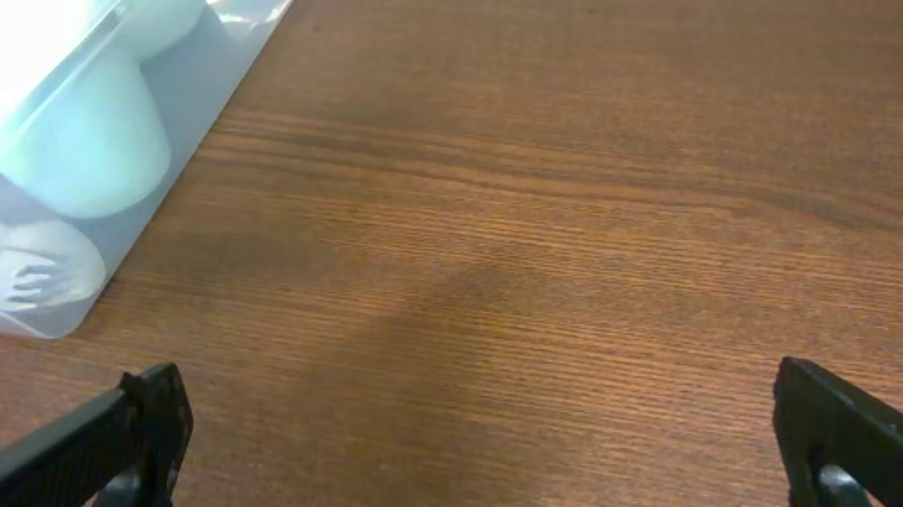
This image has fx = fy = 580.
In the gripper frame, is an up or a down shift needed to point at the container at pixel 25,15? The gripper should go up.
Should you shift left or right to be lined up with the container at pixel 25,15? It's left for the container at pixel 25,15.
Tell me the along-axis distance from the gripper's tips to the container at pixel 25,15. About 13.5 centimetres along the axis.
